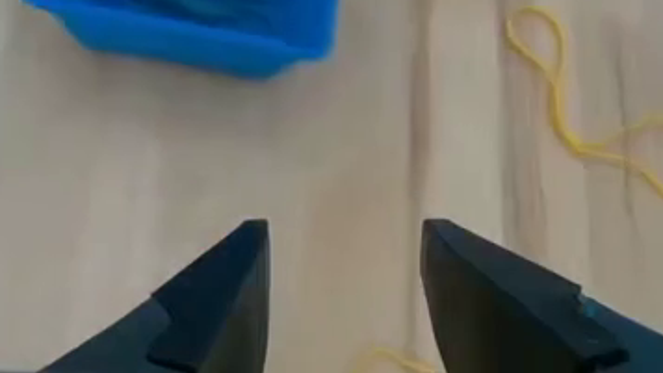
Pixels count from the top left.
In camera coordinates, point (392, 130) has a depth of 11.2 inches.
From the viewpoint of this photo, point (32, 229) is 9.1 inches away.
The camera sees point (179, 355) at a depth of 2.4 inches.
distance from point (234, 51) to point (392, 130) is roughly 3.7 inches
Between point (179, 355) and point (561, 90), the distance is 11.7 inches.
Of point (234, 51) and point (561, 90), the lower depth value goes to point (234, 51).
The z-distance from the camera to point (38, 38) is 9.8 inches.
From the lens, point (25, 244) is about 9.0 inches away.
